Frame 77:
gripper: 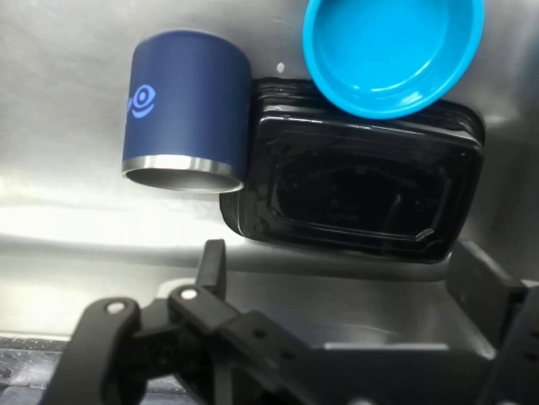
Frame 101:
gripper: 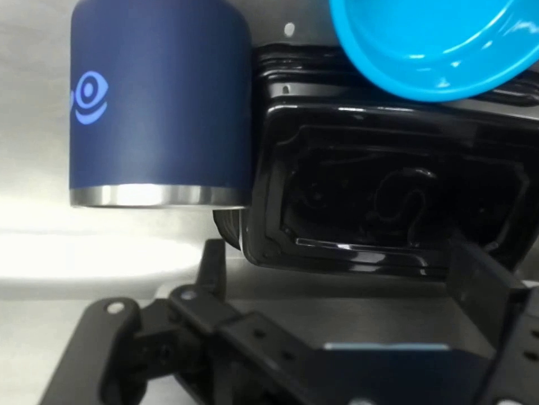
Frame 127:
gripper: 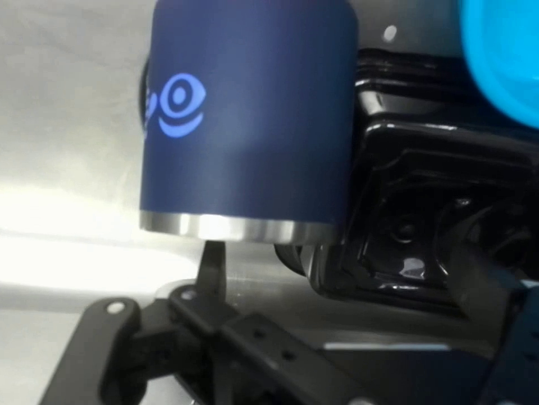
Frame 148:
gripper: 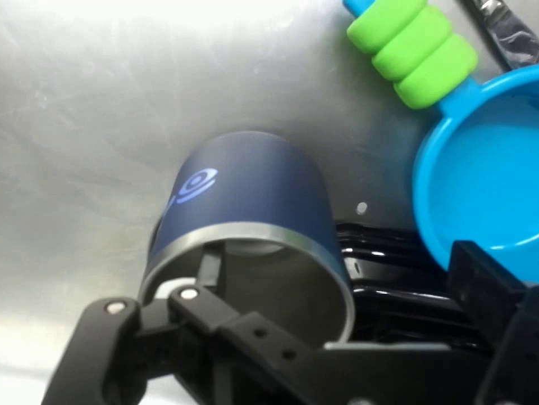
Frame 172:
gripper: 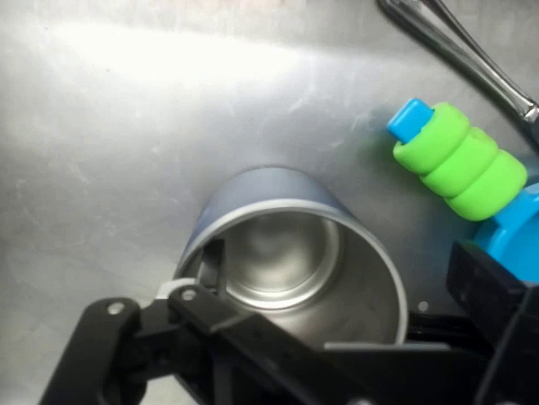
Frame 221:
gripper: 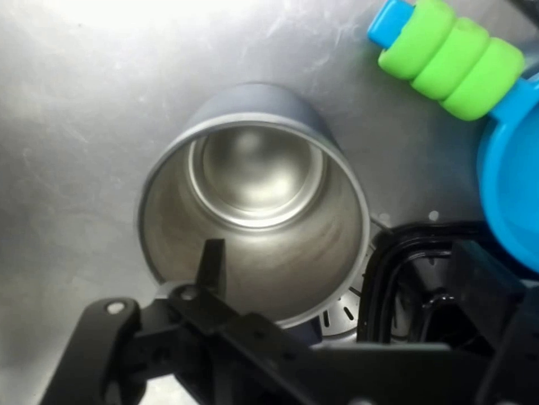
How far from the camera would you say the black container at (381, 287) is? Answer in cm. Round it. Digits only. 25
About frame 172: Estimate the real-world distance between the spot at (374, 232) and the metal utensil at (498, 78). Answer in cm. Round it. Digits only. 10
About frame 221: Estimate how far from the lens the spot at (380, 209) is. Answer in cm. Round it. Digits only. 25
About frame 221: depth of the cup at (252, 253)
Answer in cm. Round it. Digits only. 22
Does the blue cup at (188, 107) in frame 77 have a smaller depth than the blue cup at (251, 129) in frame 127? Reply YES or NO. NO
